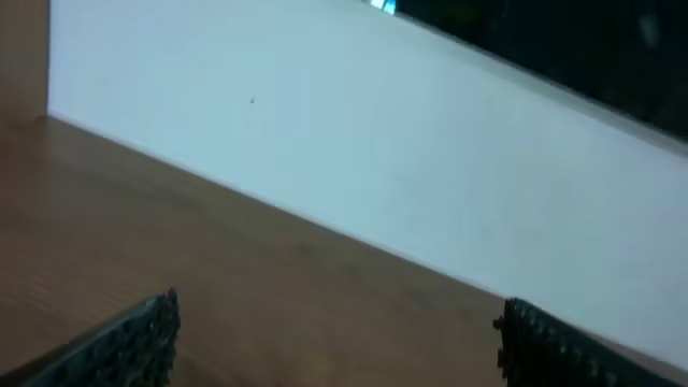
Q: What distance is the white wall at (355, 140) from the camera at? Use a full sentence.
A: In camera coordinates, the white wall at (355, 140) has a depth of 587 millimeters.
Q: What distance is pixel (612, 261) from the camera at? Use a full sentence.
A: In camera coordinates, pixel (612, 261) has a depth of 649 millimeters.
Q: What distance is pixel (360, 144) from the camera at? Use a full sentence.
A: In camera coordinates, pixel (360, 144) has a depth of 590 millimeters.
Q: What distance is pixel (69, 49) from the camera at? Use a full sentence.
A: In camera coordinates, pixel (69, 49) has a depth of 566 millimeters.
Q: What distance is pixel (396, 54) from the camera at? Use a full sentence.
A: In camera coordinates, pixel (396, 54) has a depth of 533 millimeters.
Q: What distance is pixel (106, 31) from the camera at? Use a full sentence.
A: In camera coordinates, pixel (106, 31) has a depth of 552 millimeters.
